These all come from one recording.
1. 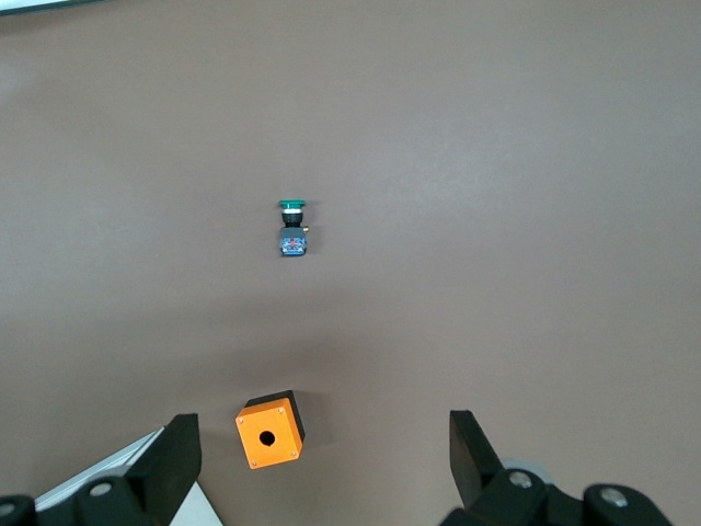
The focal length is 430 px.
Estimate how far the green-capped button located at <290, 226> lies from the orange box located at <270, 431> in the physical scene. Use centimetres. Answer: 28.7 centimeters.
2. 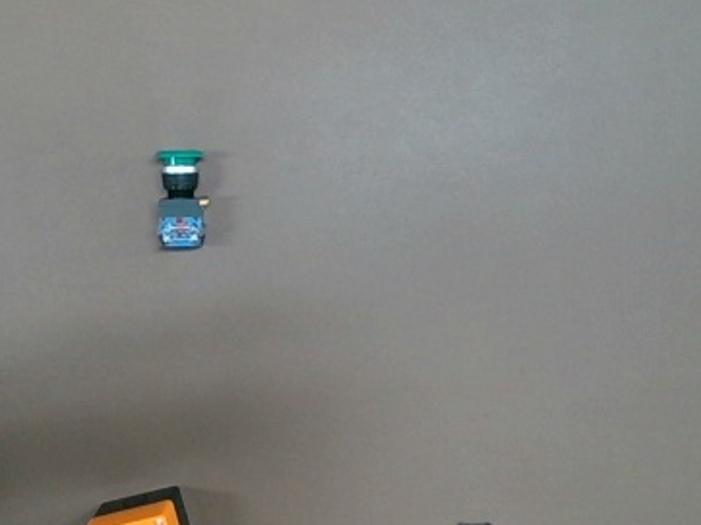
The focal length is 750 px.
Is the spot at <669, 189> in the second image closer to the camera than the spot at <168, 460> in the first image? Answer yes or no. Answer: No.
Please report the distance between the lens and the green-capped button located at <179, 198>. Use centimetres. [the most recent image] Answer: 59.0 centimeters.
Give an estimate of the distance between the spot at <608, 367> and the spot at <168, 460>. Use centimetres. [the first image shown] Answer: 66.4 centimeters.
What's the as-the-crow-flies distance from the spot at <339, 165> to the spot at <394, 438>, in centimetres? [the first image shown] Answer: 41.5 centimeters.
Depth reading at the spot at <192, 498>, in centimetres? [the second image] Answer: 63.4 centimeters.
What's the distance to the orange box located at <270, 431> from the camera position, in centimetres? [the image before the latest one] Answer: 58.8 centimeters.
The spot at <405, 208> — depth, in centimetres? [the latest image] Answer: 62.1 centimeters.
